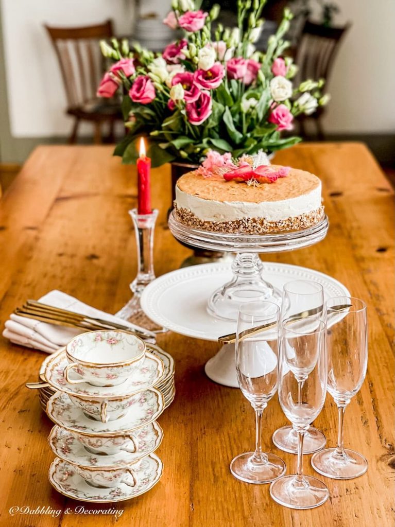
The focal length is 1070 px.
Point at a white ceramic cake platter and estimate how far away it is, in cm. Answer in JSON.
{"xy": [195, 316], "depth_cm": 161.7}
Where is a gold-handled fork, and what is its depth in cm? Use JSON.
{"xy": [76, 320], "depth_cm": 166.8}
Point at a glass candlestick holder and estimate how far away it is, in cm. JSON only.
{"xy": [142, 267], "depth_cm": 180.7}
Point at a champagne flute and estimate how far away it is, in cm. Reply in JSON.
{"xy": [302, 404], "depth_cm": 129.8}
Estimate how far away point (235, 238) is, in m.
1.523
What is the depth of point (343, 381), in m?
1.367
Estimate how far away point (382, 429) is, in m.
1.469
